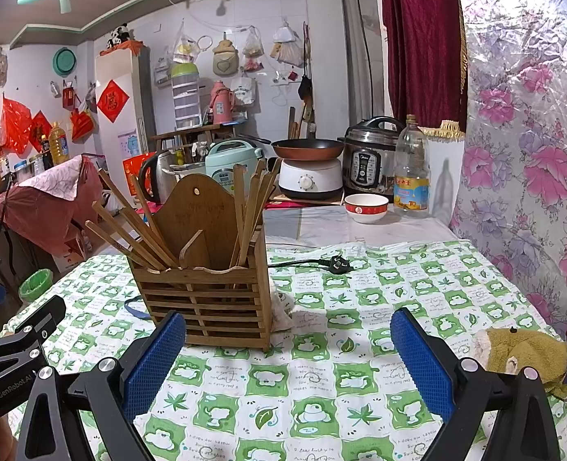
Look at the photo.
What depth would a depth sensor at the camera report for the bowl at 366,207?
Its depth is about 23.9 in.
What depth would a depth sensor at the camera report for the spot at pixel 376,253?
Its depth is about 18.2 in.
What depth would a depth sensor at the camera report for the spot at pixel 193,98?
Its depth is about 71.5 in.
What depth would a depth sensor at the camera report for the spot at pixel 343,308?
Its depth is about 12.9 in.
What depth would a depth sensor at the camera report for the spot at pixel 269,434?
Its depth is about 6.6 in.
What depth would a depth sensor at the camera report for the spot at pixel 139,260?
Its depth is about 9.3 in.
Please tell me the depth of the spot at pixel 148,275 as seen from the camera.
I'd estimate 9.4 in.
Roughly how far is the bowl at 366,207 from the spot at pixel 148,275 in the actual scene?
Looks like 20.4 in.
